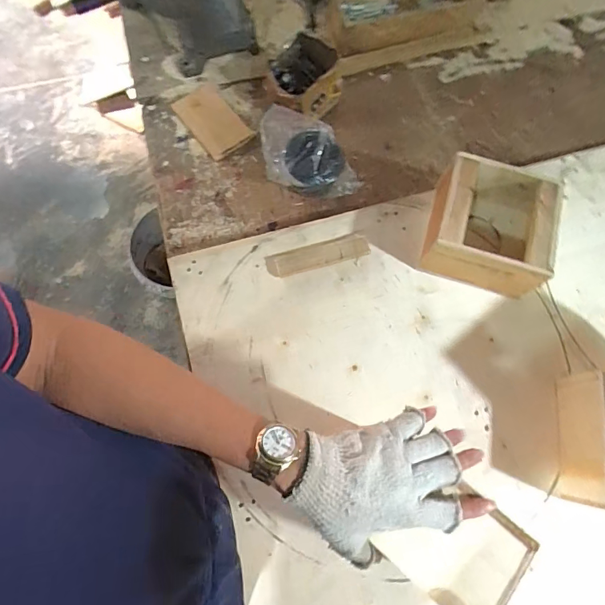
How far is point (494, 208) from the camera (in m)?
0.573
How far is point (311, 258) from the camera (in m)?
0.647
